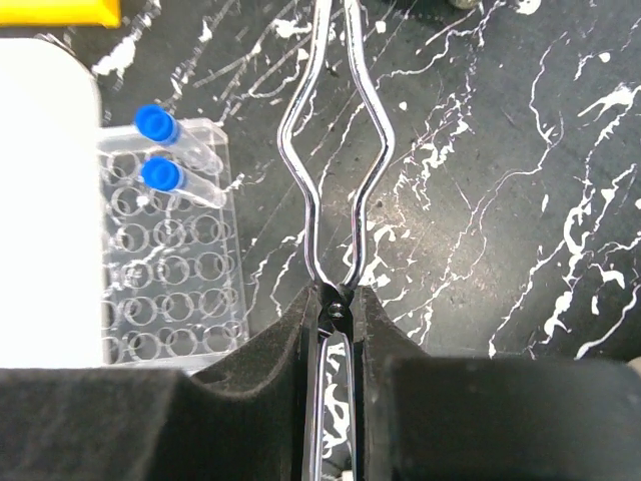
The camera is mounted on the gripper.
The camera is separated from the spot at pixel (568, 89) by 9.7 in.
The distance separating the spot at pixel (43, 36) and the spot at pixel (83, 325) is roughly 6.7 in.
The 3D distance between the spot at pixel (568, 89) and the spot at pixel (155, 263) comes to 10.4 in.
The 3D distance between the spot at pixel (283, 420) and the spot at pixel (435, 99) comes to 8.9 in.
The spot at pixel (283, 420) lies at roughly 2.8 in from the camera.
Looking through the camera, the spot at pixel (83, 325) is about 10.0 in away.
